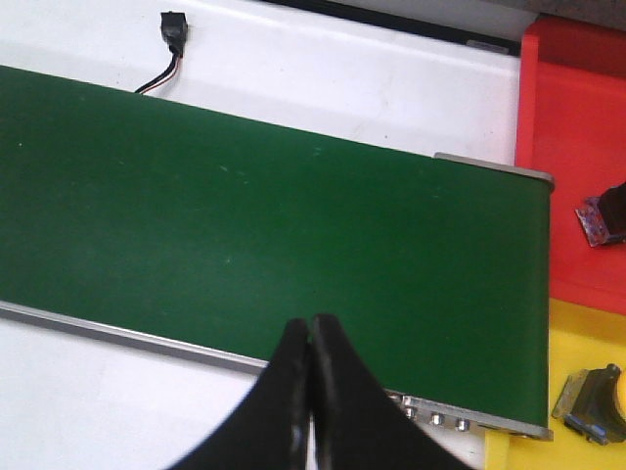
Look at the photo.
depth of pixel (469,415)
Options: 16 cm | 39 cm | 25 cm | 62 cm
25 cm
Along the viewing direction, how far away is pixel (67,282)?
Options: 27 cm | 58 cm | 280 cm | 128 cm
27 cm
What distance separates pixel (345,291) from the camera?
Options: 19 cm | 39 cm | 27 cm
27 cm
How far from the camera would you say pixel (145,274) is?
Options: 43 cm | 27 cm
27 cm
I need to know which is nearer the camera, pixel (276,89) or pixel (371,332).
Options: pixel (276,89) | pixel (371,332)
pixel (371,332)
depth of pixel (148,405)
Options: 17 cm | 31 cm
31 cm
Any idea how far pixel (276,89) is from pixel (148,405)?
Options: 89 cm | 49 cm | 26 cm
26 cm
